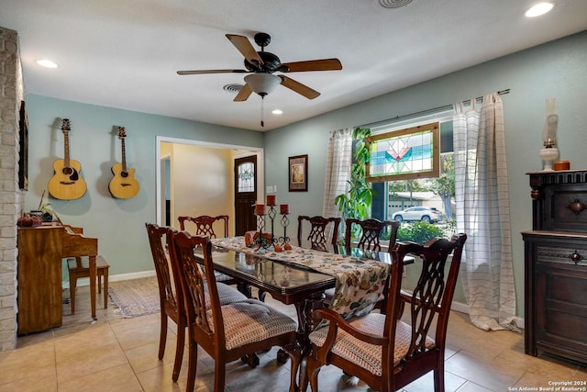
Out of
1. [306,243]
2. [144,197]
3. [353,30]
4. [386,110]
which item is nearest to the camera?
[353,30]

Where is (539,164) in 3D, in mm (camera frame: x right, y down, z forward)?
(2104, -266, 2715)

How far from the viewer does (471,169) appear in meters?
3.04

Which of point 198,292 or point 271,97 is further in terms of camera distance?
point 271,97

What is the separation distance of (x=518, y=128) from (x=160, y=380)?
135 inches

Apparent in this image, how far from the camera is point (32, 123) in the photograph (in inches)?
152

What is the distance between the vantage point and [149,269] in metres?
4.66

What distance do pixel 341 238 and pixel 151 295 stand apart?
2458 mm

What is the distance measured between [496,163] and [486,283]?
1.09 m

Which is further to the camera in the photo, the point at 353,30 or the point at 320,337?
the point at 353,30

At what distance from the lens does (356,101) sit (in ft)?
13.8

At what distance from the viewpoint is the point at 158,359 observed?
2.27m

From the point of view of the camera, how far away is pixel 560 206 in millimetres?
2404

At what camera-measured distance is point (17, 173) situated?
8.58 ft

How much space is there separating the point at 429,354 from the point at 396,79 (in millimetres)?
2804

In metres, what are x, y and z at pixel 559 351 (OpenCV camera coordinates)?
(1.82, 1.06, 2.17)

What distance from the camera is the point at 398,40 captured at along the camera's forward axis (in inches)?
102

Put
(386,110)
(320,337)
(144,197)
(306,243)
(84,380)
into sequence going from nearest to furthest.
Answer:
(320,337) < (84,380) < (306,243) < (386,110) < (144,197)

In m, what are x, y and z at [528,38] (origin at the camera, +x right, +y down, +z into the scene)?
(1.89, -1.27, 2.56)

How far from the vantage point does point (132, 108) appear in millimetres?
4441

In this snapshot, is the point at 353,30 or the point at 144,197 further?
the point at 144,197

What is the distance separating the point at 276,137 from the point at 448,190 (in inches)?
123

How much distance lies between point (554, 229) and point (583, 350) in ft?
2.73
